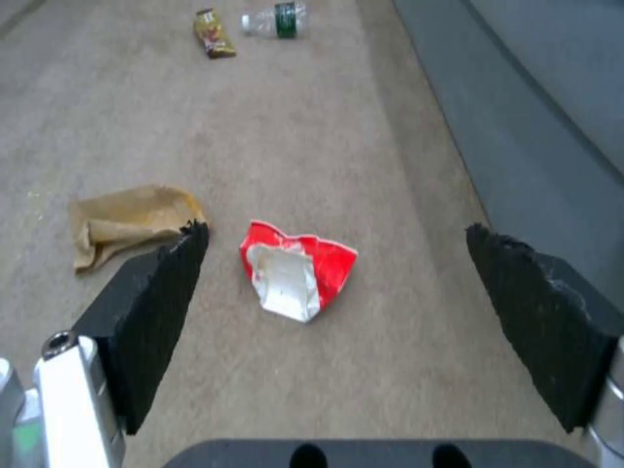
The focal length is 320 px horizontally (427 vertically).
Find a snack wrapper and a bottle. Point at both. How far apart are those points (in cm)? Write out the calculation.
Snack wrapper: at (208, 30), depth ≈ 83.2 cm
Bottle: at (285, 21), depth ≈ 82.6 cm
Difference in the image plane ≈ 20.3 cm
Depth difference = 83.2 - 82.6 = 0.6 cm
Total distance = √(difference in the image plane² + depth difference²) = √(20.3² + 0.6²) = 20.3 cm
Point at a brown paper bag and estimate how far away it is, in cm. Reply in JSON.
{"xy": [111, 223], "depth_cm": 42.1}
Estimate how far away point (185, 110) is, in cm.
65.3
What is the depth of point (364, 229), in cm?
49.6
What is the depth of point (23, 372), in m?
0.356
